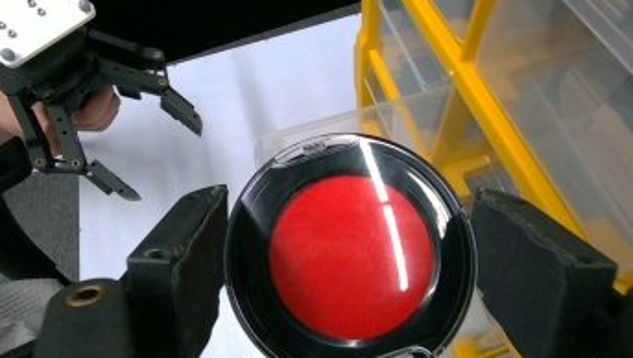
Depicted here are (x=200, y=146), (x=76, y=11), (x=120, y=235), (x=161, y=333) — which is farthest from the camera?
(x=200, y=146)

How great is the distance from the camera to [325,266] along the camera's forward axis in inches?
3.45

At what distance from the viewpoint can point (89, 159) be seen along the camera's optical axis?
0.457m

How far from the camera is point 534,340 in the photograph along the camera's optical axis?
0.075 metres

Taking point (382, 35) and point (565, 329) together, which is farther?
point (382, 35)

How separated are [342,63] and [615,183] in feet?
1.303

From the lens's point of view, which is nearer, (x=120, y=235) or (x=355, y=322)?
(x=355, y=322)

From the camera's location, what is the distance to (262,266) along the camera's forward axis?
8.9cm

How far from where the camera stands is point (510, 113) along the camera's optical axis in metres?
0.181

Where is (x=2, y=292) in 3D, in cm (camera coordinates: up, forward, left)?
(-12.6, 43.5, 34.8)

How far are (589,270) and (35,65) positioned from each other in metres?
0.323

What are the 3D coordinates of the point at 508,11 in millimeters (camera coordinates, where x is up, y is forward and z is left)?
(68, 164, -78)

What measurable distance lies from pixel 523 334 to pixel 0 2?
30.2 cm

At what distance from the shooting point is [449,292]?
0.085 m

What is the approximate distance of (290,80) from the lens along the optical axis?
0.492m

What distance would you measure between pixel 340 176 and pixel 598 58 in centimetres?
10.4

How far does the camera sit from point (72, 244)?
104.1cm

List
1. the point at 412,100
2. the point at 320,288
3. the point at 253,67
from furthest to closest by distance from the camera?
the point at 253,67
the point at 412,100
the point at 320,288

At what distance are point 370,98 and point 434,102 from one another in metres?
0.182

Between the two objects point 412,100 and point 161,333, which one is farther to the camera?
point 412,100

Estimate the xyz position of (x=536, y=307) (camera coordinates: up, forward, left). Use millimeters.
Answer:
(-24, 74, -41)

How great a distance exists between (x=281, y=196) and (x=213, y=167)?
0.365 meters

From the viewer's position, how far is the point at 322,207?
8.9 centimetres
